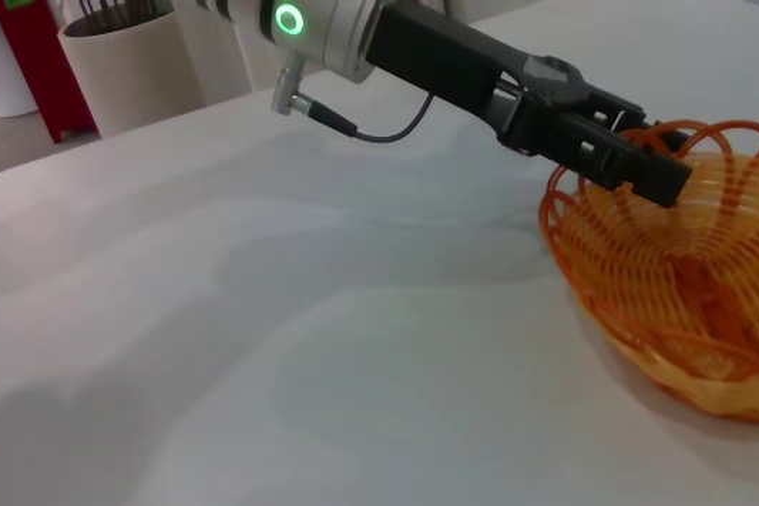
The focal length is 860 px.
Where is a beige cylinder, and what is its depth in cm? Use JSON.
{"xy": [120, 64], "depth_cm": 183.7}
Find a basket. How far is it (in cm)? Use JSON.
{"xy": [732, 305], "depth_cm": 36.0}
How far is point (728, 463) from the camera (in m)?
0.30
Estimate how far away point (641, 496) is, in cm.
29.1
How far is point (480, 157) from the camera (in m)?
0.54
